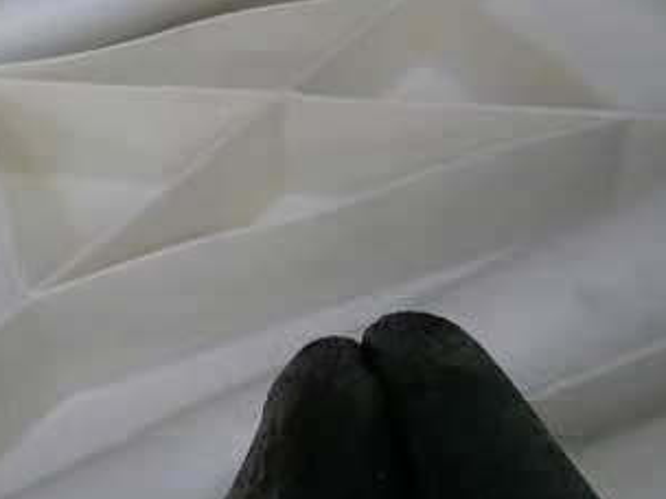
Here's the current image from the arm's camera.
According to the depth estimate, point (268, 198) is 256mm from the camera.
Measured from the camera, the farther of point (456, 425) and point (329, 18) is point (329, 18).
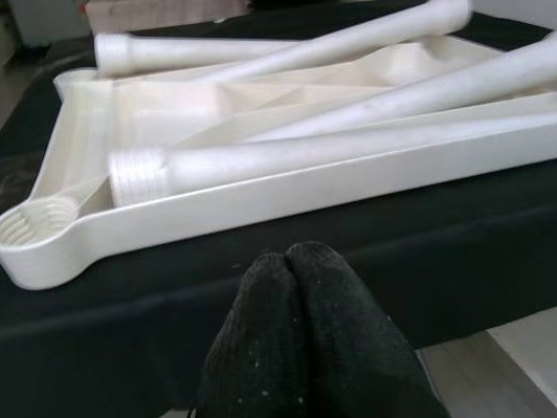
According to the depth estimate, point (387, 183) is 284mm from the camera.
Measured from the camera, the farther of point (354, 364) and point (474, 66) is point (474, 66).
